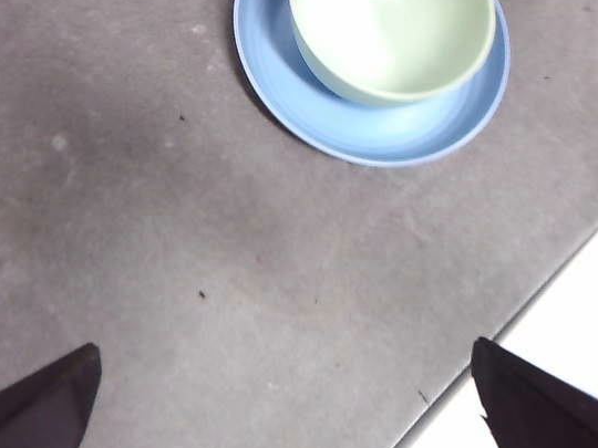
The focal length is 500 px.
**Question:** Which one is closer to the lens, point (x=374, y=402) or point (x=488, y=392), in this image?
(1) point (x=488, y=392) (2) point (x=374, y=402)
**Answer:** 1

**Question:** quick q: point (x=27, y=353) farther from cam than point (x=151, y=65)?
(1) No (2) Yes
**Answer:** 1

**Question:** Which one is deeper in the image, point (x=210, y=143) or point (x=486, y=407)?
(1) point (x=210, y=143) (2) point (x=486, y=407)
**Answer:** 1

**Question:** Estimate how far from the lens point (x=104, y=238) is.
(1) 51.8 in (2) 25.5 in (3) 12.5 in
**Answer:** 3

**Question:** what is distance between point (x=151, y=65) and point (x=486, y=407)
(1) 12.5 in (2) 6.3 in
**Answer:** 1

